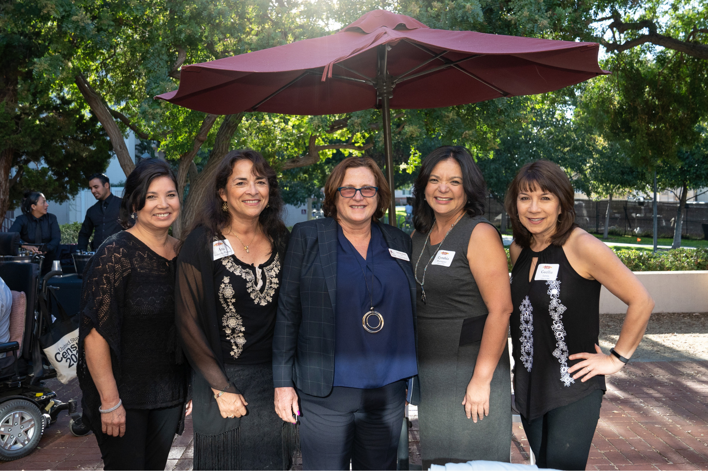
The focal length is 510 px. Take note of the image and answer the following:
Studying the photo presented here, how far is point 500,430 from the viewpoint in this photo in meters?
2.42

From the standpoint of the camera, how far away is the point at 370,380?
2250 millimetres

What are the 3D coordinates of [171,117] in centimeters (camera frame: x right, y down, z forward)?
(-346, -224, 971)

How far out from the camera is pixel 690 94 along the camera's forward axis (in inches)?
410

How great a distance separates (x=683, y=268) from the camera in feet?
32.0

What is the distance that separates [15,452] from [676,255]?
10883mm

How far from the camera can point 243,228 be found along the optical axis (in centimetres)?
245

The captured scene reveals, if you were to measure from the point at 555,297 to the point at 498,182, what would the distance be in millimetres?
27127

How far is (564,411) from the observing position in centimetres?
229

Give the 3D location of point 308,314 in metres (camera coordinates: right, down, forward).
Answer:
(-0.20, 0.35, 2.29)

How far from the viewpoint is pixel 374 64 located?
12.2ft

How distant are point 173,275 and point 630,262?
961 cm

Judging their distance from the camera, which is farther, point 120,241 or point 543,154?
point 543,154

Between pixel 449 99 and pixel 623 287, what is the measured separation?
2.25m

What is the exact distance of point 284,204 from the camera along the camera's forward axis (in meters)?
2.73

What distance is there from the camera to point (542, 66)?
10.7ft

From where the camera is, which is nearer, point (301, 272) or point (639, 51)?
point (301, 272)

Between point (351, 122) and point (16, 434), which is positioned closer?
point (16, 434)

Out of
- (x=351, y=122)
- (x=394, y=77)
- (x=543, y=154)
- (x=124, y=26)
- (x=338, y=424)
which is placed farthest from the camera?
(x=543, y=154)

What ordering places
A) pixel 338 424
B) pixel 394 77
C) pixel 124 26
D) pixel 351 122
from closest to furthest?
pixel 338 424 → pixel 394 77 → pixel 351 122 → pixel 124 26

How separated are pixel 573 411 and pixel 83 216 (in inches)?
991

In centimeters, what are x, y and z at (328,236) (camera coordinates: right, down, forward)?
(-12, 0, 239)

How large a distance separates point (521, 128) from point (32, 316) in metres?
7.65
